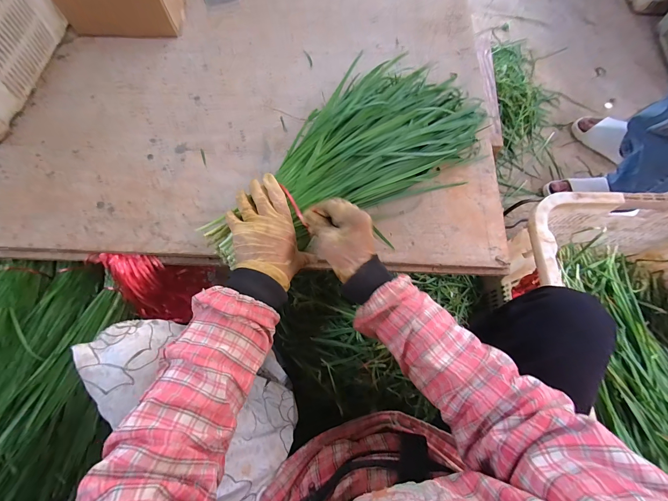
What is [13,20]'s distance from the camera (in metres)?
0.542

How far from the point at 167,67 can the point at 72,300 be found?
500 mm

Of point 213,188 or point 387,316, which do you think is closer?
point 387,316

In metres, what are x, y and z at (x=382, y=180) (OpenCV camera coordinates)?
(0.075, -0.107, 0.455)

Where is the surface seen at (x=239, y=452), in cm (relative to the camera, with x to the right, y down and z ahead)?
(-11.9, 25.4, 37.5)

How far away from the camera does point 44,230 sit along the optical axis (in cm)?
50.3

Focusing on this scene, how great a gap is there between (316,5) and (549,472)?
35.07 inches

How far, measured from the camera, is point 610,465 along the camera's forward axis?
22.7 cm

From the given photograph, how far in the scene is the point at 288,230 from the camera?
1.271ft

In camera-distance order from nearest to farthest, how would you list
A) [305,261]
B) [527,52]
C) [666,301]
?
[305,261], [666,301], [527,52]

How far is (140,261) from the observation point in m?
0.488

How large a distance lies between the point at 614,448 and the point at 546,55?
1.462 m

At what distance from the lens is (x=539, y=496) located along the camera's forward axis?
22.2cm

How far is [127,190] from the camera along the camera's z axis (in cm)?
52.1

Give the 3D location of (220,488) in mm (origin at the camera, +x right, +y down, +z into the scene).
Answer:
(-134, 281, 352)

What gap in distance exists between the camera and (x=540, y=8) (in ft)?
4.066

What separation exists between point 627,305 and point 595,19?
1.301 m

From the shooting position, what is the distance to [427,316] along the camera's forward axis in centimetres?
32.5

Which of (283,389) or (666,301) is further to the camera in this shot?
(666,301)

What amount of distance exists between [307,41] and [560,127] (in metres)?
0.926

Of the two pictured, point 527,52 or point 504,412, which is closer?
point 504,412

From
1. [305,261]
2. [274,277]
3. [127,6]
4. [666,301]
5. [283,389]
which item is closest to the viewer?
[274,277]

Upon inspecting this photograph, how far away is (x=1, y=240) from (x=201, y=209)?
1.080 ft
